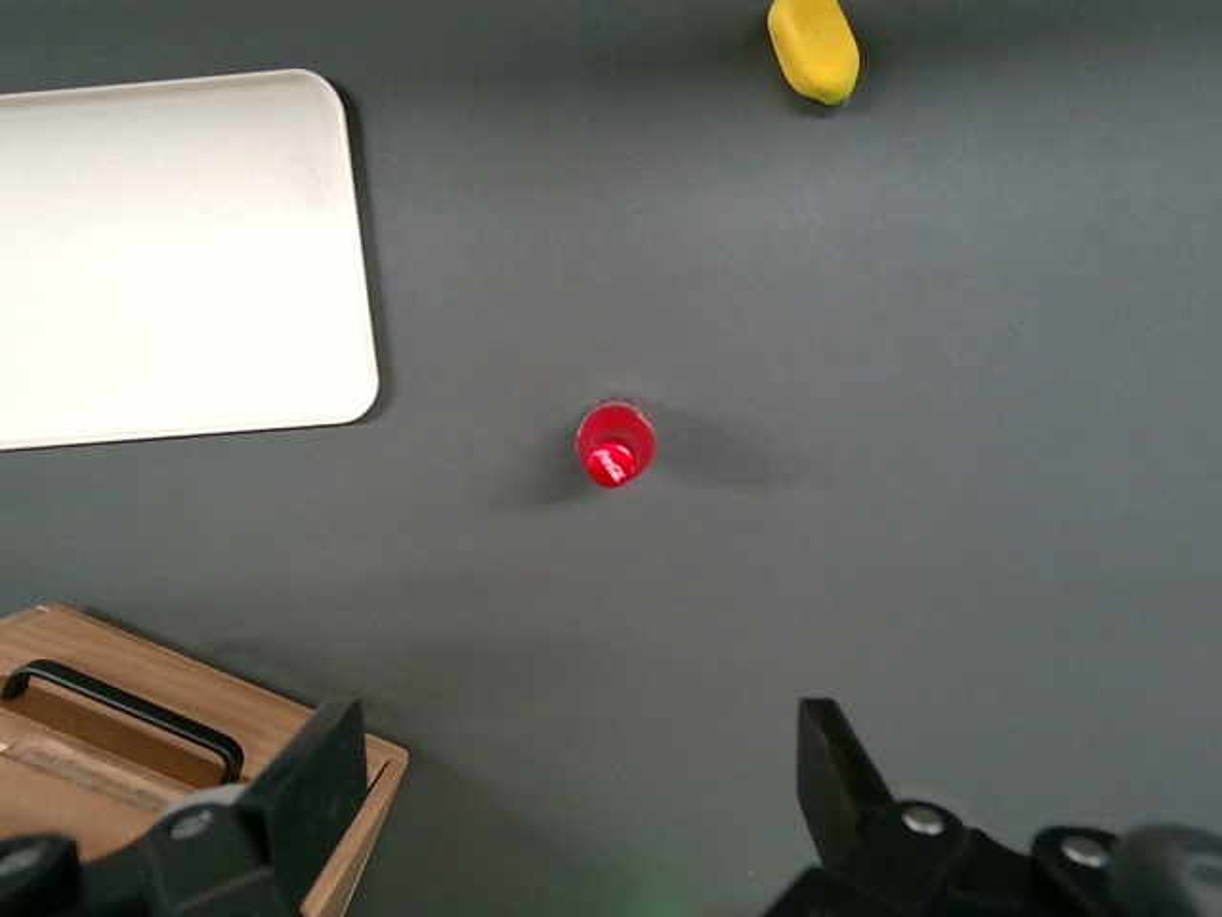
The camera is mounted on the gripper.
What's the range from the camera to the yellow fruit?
52.6 centimeters
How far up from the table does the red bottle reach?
17.4 centimeters
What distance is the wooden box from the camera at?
49.2 centimeters
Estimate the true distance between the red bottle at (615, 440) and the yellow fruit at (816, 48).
33.0 centimeters
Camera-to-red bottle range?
44.3 centimeters
